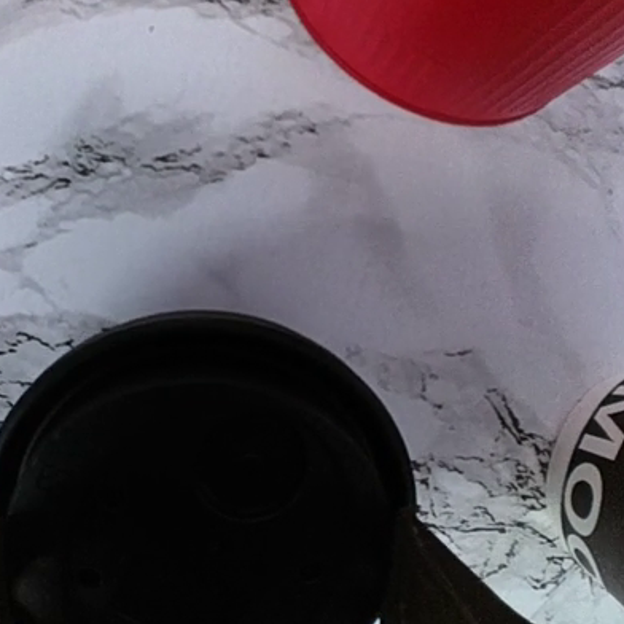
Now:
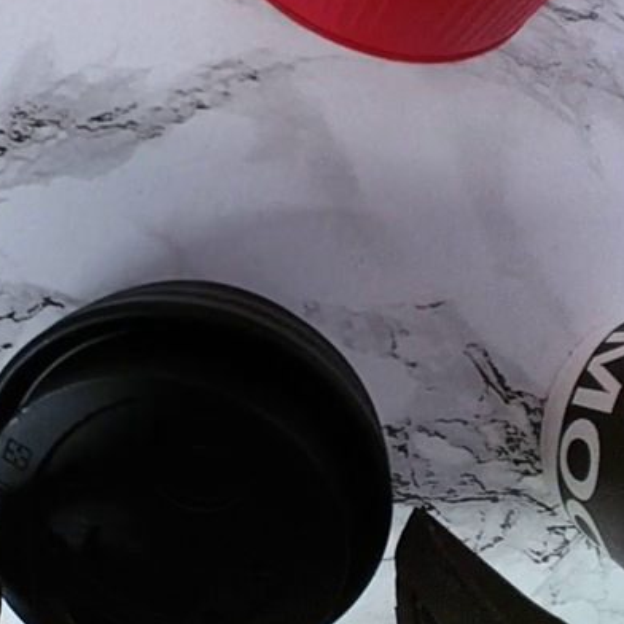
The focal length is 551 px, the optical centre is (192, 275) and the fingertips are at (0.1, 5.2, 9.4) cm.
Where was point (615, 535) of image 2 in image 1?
[609, 568]
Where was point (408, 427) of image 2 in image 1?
[430, 462]
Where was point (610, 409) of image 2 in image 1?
[614, 457]
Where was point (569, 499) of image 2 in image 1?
[570, 533]
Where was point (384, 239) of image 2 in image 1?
[421, 290]
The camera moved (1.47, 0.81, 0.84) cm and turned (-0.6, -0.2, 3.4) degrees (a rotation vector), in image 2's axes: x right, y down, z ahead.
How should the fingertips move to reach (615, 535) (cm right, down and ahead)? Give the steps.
Match in image 1: (609, 568)
Lens distortion: too large to triangulate
Depth ≈ 8.8 cm
Right of the camera ≈ 9.5 cm
Down from the camera ≈ 5.8 cm
From the fingertips = (right, down, depth) - fingertips = (9.5, 5.8, 8.8) - (0.1, 5.2, 9.4) = (9.4, 0.6, -0.6) cm
Would closing now pinch that exact spot? no
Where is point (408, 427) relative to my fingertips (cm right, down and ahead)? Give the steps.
Match in image 1: (430, 462)
Lens distortion: too large to triangulate
Depth ≈ 12.9 cm
Right of the camera ≈ 5.5 cm
Down from the camera ≈ 3.9 cm
From the fingertips = (right, down, depth) - fingertips = (5.5, 3.9, 12.9) - (0.1, 5.2, 9.4) = (5.4, -1.3, 3.5) cm
Would closing now pinch that exact spot? no
